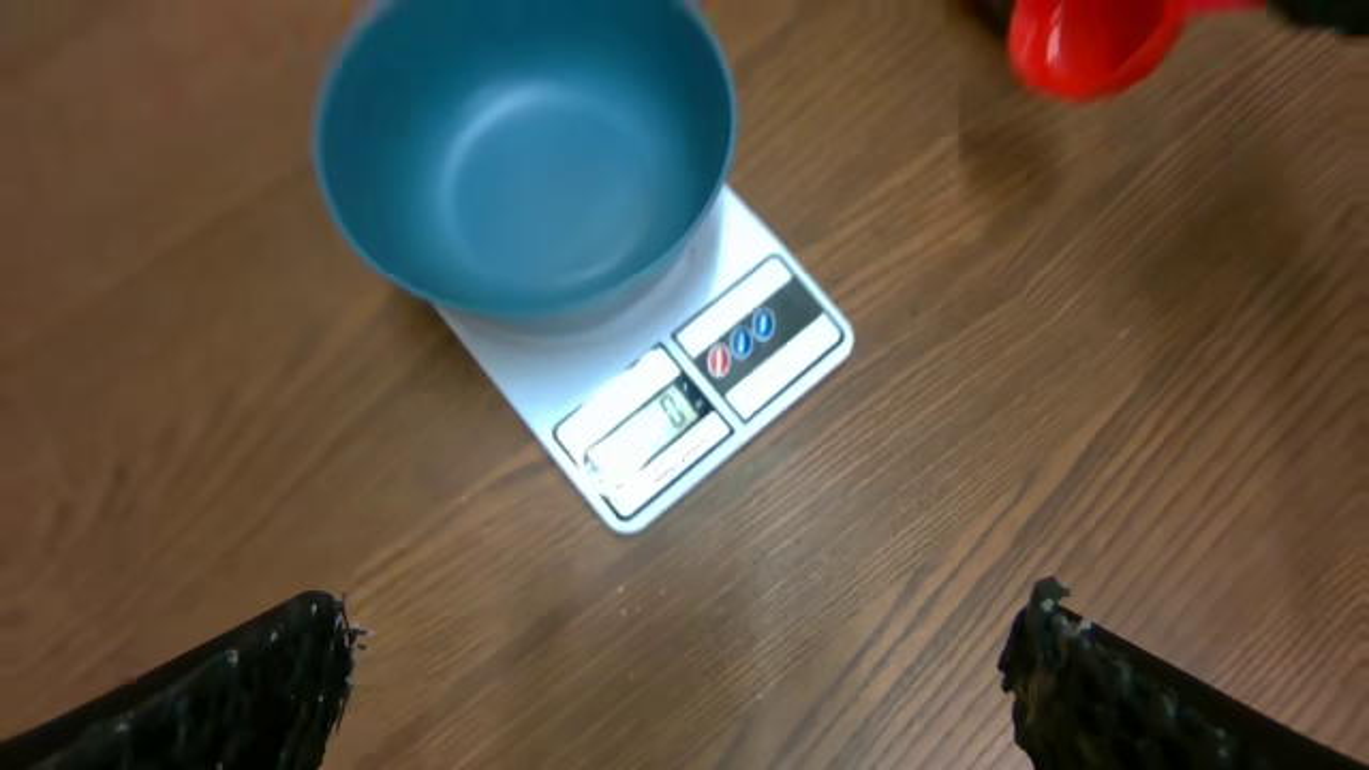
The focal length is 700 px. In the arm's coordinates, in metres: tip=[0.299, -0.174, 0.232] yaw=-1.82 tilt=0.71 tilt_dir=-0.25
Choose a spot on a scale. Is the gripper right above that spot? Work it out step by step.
Scale: pixel (644, 386)
Spot straight below the gripper: (685, 586)
Offset right in the picture ≈ -0.021 m
Offset up in the picture ≈ 0.093 m
Picture right, in the arm's axes = (cos(yaw), sin(yaw)) = (cos(-1.82), sin(-1.82)) = (-0.247, -0.969)
Picture up, in the arm's axes = (-sin(yaw), cos(yaw)) = (0.969, -0.247)
Move = offset right · picture right + offset up · picture up = -0.021 · (-0.247, -0.969) + 0.093 · (0.969, -0.247) = (0.095, -0.003) m
Goal = tip + move = (0.299, -0.174) + (0.095, -0.003) = (0.394, -0.177) m
Length of the move = √(0.095² + (-0.003)²) = 0.095 m
Lined up (within 0.02 m)? 0.095 ≥ 0.02, so no
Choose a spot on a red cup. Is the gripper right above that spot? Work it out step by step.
Red cup: pixel (1085, 43)
Spot straight below the gripper: (685, 586)
Offset right in the picture ≈ 0.165 m
Offset up in the picture ≈ 0.222 m
Picture right, in the arm's axes = (cos(yaw), sin(yaw)) = (cos(-1.82), sin(-1.82)) = (-0.247, -0.969)
Picture up, in the arm's axes = (-sin(yaw), cos(yaw)) = (0.969, -0.247)
Move = offset right · picture right + offset up · picture up = 0.165 · (-0.247, -0.969) + 0.222 · (0.969, -0.247) = (0.174, -0.215) m
Goal = tip + move = (0.299, -0.174) + (0.174, -0.215) = (0.473, -0.389) m
Length of the move = √(0.174² + (-0.215)²) = 0.277 m
Lined up (within 0.02 m)? 0.277 ≥ 0.02, so no
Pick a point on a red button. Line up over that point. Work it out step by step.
Red button: pixel (719, 356)
Spot straight below the gripper: (685, 586)
Offset right in the picture ≈ 0.016 m
Offset up in the picture ≈ 0.109 m
Picture right, in the arm's axes = (cos(yaw), sin(yaw)) = (cos(-1.82), sin(-1.82)) = (-0.247, -0.969)
Picture up, in the arm's axes = (-sin(yaw), cos(yaw)) = (0.969, -0.247)
Move = offset right · picture right + offset up · picture up = 0.016 · (-0.247, -0.969) + 0.109 · (0.969, -0.247) = (0.102, -0.042) m
Goal = tip + move = (0.299, -0.174) + (0.102, -0.042) = (0.401, -0.216) m
Length of the move = √(0.102² + (-0.042)²) = 0.110 m
Lined up before the move (within 0.02 m)? 0.110 ≥ 0.02, so no
